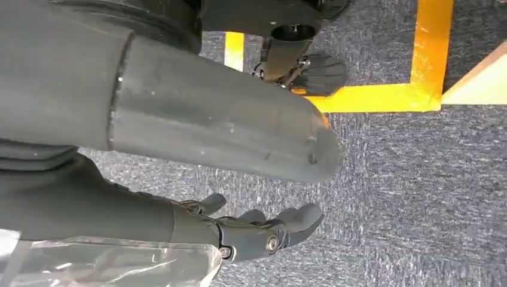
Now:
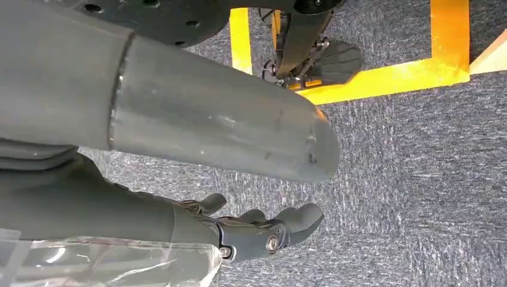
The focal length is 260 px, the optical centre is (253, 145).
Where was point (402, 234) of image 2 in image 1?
[362, 243]
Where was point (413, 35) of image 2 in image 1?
[396, 59]
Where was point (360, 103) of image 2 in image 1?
[340, 116]
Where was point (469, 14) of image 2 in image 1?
[448, 47]
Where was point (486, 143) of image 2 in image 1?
[446, 170]
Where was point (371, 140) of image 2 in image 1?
[346, 153]
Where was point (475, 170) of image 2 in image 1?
[434, 192]
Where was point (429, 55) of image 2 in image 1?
[408, 81]
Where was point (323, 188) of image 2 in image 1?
[296, 192]
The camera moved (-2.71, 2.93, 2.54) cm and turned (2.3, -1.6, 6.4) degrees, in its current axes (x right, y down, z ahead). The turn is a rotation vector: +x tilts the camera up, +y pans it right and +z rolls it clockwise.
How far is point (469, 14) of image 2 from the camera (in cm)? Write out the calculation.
In image 1: (448, 47)
Lens distortion: small
Without the rotation = (448, 47) rotated by (-2.3, 1.6, -6.4) degrees = (445, 35)
Shift in x = 445 - 469 = -24 px
Pixels from centre = 445 - 253 = 192 px
Depth = (focal length · move right - pixels from centre · move ahead) / shift = (260 · (-2.71) - 192 · 2.54) / (-24) = (-704.6 - 487.68) / (-24) = -1192.28 / (-24) = 49.7 cm
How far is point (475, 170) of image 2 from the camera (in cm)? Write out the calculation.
In image 1: (434, 192)
Lens distortion: small
Without the rotation = (434, 192) rotated by (-2.3, 1.6, -6.4) degrees = (451, 182)
Shift in x = 451 - 475 = -24 px
Pixels from centre = 451 - 253 = 198 px
Depth = (focal length · move right - pixels from centre · move ahead) / shift = (260 · (-2.71) - 198 · 2.54) / (-24) = (-704.6 - 502.92) / (-24) = -1207.52 / (-24) = 50.3 cm
